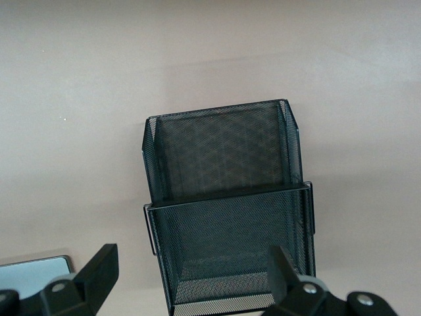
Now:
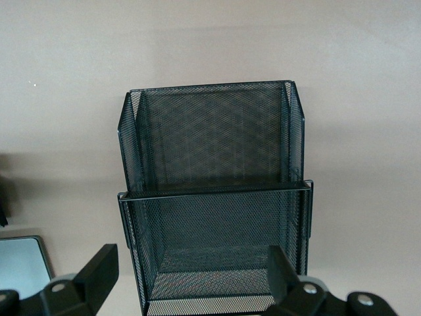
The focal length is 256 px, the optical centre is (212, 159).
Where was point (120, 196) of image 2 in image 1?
[145, 207]
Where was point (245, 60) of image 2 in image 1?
[243, 85]
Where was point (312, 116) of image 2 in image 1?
[306, 128]
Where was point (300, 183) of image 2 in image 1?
[300, 184]
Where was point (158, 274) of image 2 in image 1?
[180, 281]
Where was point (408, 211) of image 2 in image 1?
[404, 208]
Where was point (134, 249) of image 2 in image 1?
[160, 255]
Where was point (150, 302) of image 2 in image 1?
[175, 306]
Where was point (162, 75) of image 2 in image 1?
[173, 103]
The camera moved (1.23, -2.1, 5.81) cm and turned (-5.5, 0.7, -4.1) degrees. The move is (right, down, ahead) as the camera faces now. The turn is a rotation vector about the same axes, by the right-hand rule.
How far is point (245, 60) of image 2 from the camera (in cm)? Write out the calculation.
In image 1: (243, 85)
Lens distortion: small
Corrected for the turn = (243, 85) rotated by (5.5, -0.7, 4.1) degrees = (247, 60)
Shift in x = 247 - 245 = 2 px, too small to triangulate
Depth by eye ~ 42.5 cm
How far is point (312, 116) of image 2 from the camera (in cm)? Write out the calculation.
In image 1: (306, 128)
Lens distortion: small
Corrected for the turn = (306, 128) rotated by (5.5, -0.7, 4.1) degrees = (307, 110)
Shift in y = 110 - 116 = -6 px, too small to triangulate
Depth by eye ~ 44.8 cm
